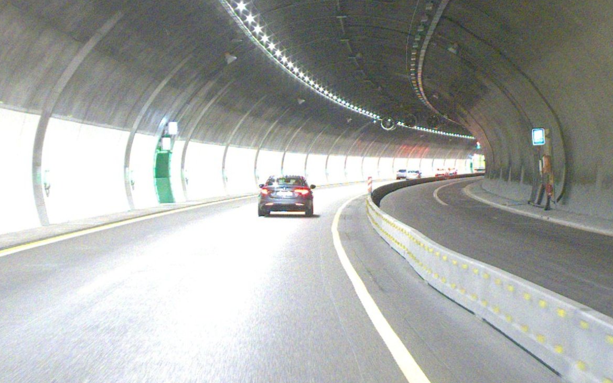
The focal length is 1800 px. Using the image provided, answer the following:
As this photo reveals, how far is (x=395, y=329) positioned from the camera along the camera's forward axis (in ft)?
57.7

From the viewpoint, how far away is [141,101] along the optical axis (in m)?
64.2

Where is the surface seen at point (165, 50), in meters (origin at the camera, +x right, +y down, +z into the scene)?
(-4.69, -4.69, 59.74)

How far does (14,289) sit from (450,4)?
4344 cm

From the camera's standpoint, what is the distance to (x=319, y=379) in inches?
521

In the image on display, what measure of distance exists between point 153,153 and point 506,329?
5561 cm

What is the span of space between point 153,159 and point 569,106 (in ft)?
55.6

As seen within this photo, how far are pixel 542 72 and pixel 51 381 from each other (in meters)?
56.2

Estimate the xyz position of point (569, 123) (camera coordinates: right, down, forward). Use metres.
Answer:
(10.25, -2.62, 70.39)

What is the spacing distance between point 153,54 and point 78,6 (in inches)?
643

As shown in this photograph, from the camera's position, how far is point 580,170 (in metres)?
69.4

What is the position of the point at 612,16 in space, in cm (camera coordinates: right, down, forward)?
(792, -451, 4672)

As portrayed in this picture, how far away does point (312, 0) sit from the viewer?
69.8m

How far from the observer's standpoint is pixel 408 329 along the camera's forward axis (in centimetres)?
1742

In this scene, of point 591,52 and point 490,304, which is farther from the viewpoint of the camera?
point 591,52

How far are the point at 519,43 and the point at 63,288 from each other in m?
44.8

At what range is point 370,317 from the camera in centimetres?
1908

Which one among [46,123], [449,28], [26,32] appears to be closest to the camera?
[26,32]

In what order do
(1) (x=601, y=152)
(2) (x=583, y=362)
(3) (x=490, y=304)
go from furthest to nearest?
(1) (x=601, y=152), (3) (x=490, y=304), (2) (x=583, y=362)

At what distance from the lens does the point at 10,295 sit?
2197 centimetres

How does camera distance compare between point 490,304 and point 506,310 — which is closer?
point 506,310

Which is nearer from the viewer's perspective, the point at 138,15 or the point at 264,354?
the point at 264,354

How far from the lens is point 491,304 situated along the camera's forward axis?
1921cm
